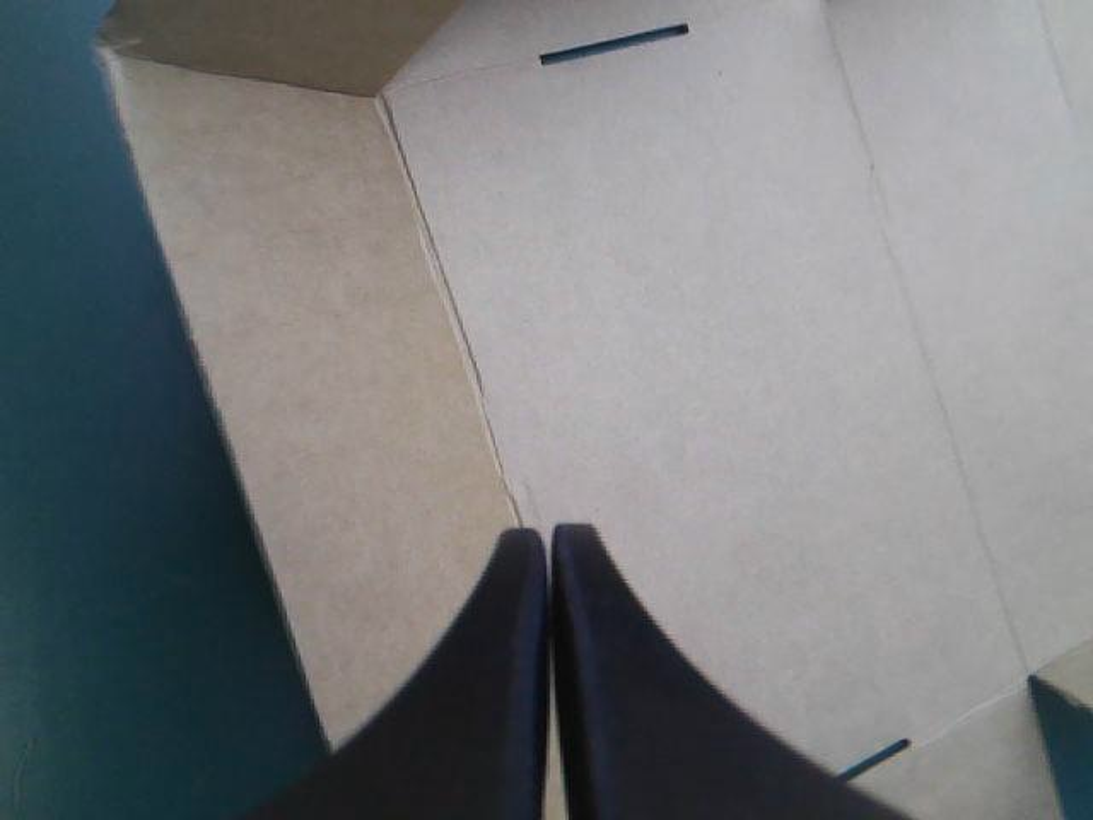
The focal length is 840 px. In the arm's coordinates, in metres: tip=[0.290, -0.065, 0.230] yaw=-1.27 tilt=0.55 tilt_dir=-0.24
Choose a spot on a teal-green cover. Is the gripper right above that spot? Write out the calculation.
Teal-green cover: pixel (154, 696)
Going straight down, the gripper lands at: (397, 518)
Offset right in the image ≈ -0.071 m
Offset up in the image ≈ -0.046 m
Image right, in the arm's axes = (cos(yaw), sin(yaw)) = (cos(-1.27), sin(-1.27)) = (0.296, -0.955)
Image up, in the arm's axes = (-sin(yaw), cos(yaw)) = (0.955, 0.296)
Move = offset right × image right + offset up × image up = -0.071 × (0.296, -0.955) + (-0.046) × (0.955, 0.296) = (-0.065, 0.054) m
Goal = tip + move = (0.290, -0.065) + (-0.065, 0.054) = (0.225, -0.011) m
Distance to move = √((-0.065)² + 0.054²) = 0.085 m
Lined up (within 0.02 m)? 0.085 ≥ 0.02, so no
